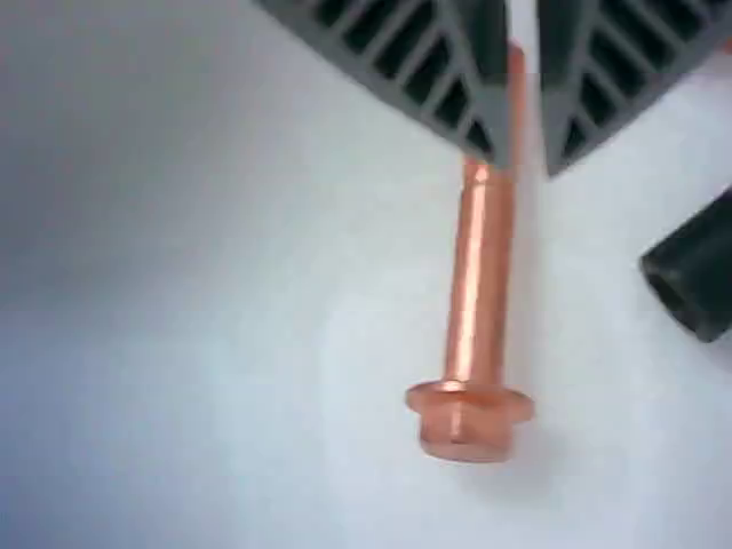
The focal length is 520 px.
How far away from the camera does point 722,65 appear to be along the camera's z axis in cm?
16.9

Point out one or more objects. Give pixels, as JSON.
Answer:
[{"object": "copper bolt", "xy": [478, 286]}, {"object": "loose sleeve", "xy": [693, 281]}]
